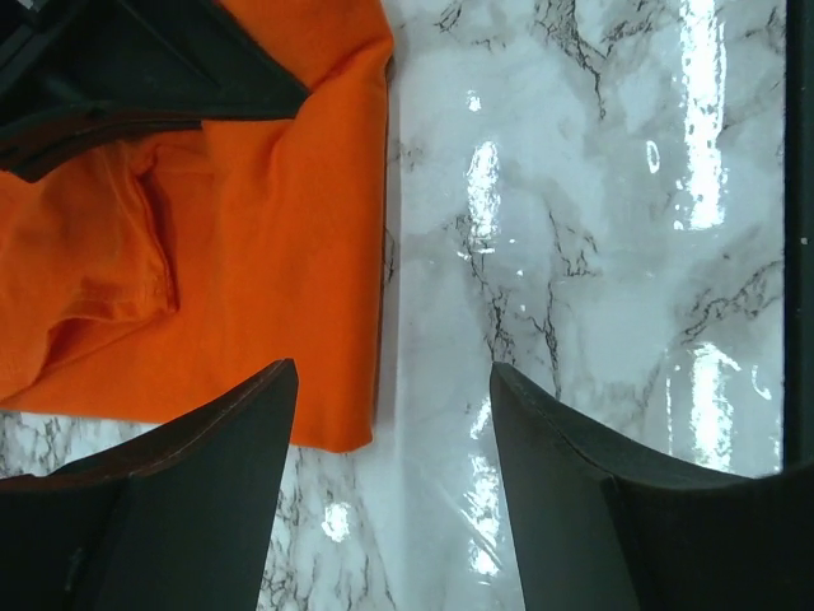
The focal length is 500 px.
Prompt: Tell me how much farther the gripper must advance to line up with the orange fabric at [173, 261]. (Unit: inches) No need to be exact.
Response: 4 inches

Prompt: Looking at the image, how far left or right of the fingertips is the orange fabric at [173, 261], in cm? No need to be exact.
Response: 11 centimeters to the left

